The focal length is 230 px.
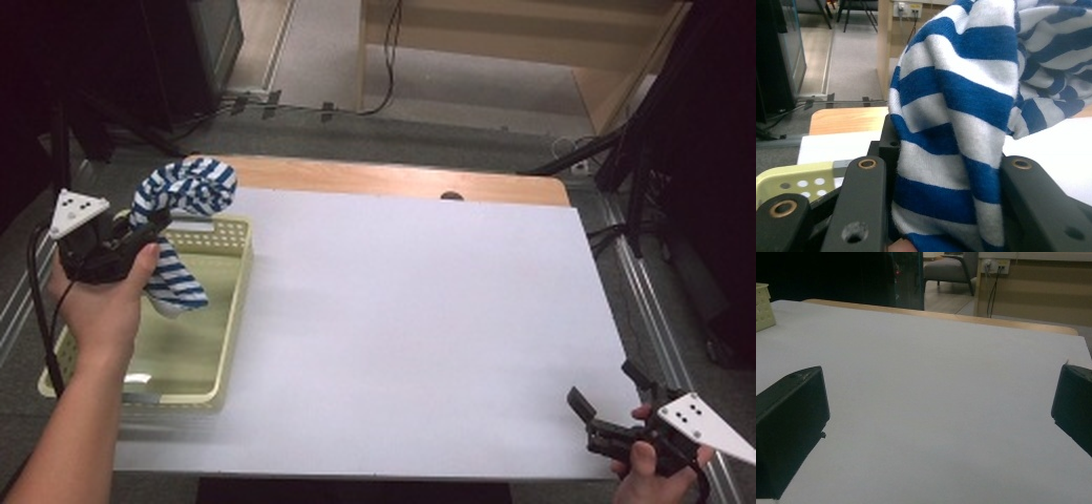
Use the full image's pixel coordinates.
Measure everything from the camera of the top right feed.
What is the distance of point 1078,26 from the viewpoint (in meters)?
0.081

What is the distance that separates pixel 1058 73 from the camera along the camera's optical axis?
0.095 m

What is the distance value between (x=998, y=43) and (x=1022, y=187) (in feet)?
0.138

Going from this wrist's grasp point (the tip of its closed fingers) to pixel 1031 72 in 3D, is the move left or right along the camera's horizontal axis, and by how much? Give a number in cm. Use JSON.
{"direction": "right", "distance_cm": 4.2}

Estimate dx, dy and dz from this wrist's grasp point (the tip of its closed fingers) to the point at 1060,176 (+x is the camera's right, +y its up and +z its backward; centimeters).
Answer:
(20.8, -7.6, -25.3)

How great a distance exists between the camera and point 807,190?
0.207 meters

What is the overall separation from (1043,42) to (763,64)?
1371mm

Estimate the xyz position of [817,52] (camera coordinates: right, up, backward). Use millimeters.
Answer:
(-1110, 760, -2286)

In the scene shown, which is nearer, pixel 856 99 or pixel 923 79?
pixel 923 79

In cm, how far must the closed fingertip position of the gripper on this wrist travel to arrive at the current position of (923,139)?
3.0

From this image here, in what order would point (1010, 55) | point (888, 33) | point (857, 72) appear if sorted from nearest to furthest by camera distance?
point (1010, 55) < point (888, 33) < point (857, 72)

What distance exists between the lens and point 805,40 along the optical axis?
252.8 cm

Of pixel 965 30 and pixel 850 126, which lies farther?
pixel 850 126

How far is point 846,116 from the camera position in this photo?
436mm

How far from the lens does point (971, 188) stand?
74mm

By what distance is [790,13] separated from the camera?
134.7cm

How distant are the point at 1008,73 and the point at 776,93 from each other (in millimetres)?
1488

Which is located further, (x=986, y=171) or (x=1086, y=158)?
(x=1086, y=158)

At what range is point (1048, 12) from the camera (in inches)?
3.06

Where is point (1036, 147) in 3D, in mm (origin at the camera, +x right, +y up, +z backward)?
(196, -38, -413)

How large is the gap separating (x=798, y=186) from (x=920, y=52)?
0.610 ft

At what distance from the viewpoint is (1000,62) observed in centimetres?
7.0

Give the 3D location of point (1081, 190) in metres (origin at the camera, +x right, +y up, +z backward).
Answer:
(0.229, -0.094, -0.348)

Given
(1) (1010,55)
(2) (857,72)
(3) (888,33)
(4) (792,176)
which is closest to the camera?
(1) (1010,55)

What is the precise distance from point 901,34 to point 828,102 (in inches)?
27.34

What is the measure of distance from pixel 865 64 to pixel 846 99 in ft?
2.158

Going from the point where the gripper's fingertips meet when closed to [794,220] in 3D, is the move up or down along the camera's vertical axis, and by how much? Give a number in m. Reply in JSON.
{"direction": "down", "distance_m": 0.021}
